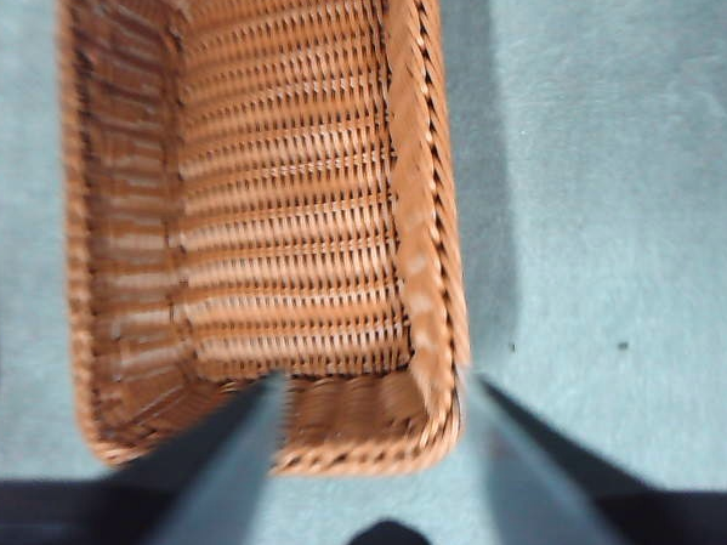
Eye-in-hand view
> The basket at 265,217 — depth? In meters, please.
0.31m
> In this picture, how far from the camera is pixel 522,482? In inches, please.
4in
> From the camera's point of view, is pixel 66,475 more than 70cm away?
No
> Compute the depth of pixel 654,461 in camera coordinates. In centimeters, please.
26cm
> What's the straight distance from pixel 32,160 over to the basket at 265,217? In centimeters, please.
17cm
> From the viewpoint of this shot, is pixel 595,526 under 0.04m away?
No
